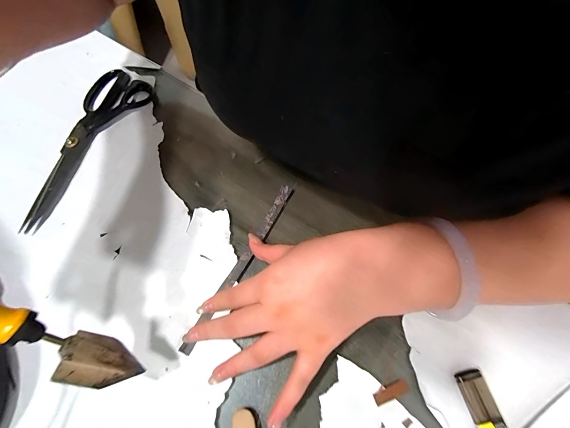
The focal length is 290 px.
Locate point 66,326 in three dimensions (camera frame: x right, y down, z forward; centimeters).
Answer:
(-21.1, 10.8, 28.2)

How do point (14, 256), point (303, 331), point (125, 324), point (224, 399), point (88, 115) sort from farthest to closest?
point (88, 115) → point (14, 256) → point (125, 324) → point (224, 399) → point (303, 331)

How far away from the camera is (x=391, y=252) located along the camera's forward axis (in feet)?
0.71

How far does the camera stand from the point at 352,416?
9.61 inches

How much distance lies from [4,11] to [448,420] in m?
0.46

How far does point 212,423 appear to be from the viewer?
24.6 cm

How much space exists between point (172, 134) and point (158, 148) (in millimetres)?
26

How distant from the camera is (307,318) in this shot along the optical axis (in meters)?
0.22

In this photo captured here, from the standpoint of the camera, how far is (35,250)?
1.036 feet

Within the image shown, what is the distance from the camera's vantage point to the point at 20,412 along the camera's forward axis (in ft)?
0.84

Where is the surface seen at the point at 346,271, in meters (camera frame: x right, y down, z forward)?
(0.045, 0.042, 0.217)

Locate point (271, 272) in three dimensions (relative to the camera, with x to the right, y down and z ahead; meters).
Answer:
(-0.011, 0.048, 0.239)

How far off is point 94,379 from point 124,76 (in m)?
0.39

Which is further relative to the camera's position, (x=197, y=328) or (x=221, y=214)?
(x=221, y=214)

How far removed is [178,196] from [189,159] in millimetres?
54

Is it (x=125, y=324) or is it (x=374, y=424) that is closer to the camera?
(x=374, y=424)

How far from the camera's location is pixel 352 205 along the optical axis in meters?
0.34

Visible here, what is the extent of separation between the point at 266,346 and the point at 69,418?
0.18 m

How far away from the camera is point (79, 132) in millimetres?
368

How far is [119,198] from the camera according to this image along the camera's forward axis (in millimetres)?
339

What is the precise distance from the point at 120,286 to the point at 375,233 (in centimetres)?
25.3

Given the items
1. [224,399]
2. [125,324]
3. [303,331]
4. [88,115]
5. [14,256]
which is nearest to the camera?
[303,331]
